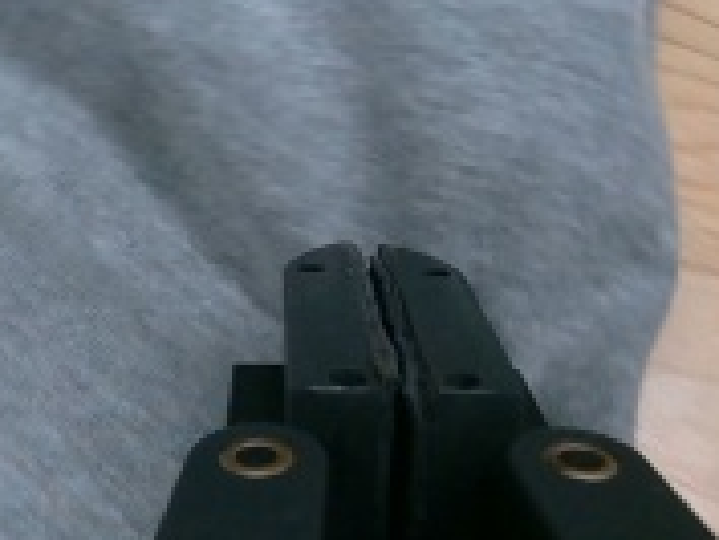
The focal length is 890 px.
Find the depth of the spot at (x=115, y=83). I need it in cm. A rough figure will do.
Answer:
Approximately 10 centimeters
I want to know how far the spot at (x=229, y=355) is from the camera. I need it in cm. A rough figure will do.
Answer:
Approximately 10 centimeters
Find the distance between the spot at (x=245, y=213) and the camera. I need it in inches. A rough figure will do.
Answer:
Approximately 4 inches
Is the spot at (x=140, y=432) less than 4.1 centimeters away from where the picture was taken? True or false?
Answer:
False
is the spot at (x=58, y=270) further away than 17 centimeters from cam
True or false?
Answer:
False
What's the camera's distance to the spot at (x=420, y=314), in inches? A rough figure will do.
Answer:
Approximately 3 inches
